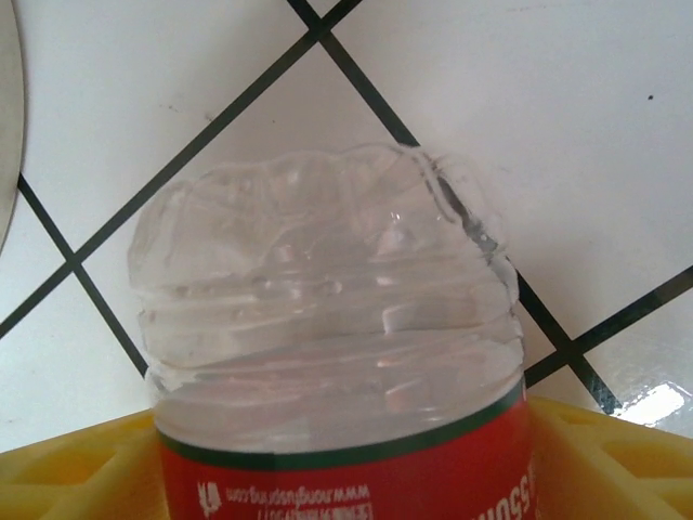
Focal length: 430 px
Identify whichever of the surface at (658, 237) and the surface at (601, 434) lies farther from the camera. Reply in plain English.
Looking at the surface at (658, 237) and the surface at (601, 434), the one further back is the surface at (658, 237).
Identify whichever of the surface at (287, 268) and the surface at (212, 131) lies farther from the camera. Reply in plain English.
Looking at the surface at (287, 268) and the surface at (212, 131), the one further back is the surface at (212, 131).
Identify whichever of the surface at (629, 375) and the surface at (193, 160) lies farther from the camera. Reply in plain English.
Looking at the surface at (629, 375) and the surface at (193, 160), the one further back is the surface at (193, 160).
The surface at (488, 216): more than 0.2 m from the lens or not? (Y/N)
N
How far is the surface at (193, 160) located from the surface at (212, 131)? Reply in plain English.
Measured point to point, the surface at (193, 160) and the surface at (212, 131) are 0.010 m apart.
